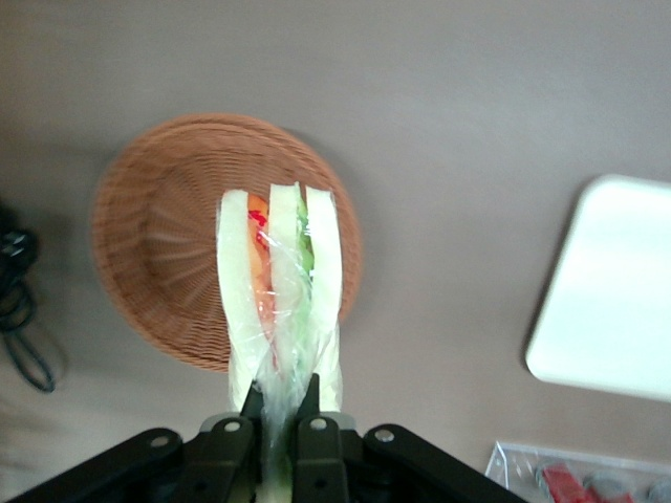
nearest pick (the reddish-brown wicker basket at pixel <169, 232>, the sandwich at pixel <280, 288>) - the sandwich
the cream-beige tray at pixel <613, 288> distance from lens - 19.6 inches
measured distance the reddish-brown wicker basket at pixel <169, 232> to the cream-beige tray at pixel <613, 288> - 21.4 inches
